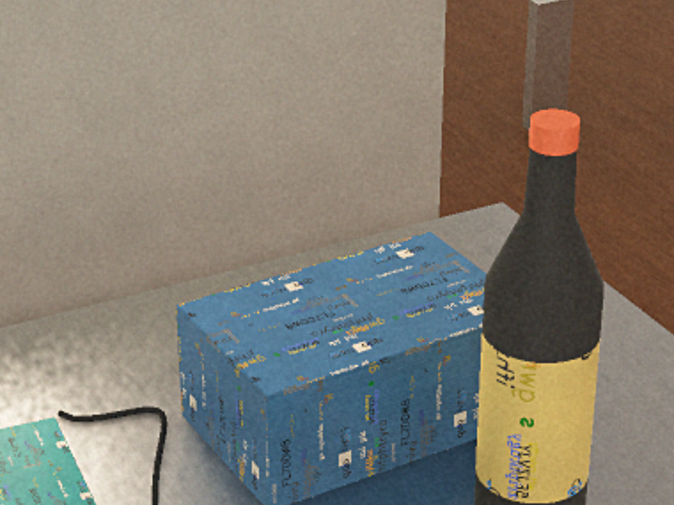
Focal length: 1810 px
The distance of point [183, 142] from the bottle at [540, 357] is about 0.58 meters.
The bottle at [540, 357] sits 1.14 meters from the camera.
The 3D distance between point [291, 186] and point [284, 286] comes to 0.38 meters.
